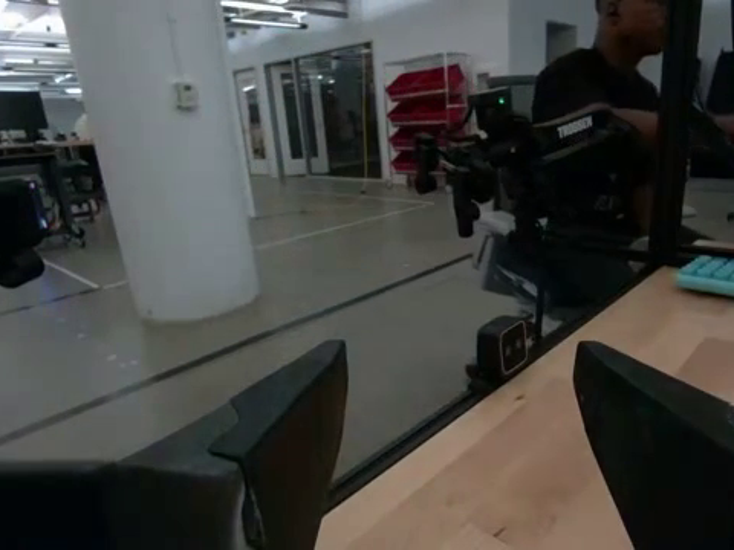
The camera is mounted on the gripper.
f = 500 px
1. Find the depth of the point at x=566, y=397.
A: 41 cm
B: 22 cm
A
2. Compare the depth of the point at x=323, y=478 and the point at x=311, y=153. Which is farther?
A: the point at x=311, y=153
B: the point at x=323, y=478
A
3. Which has the lower depth value, the point at x=318, y=457 or the point at x=670, y=283?
A: the point at x=318, y=457
B: the point at x=670, y=283
A
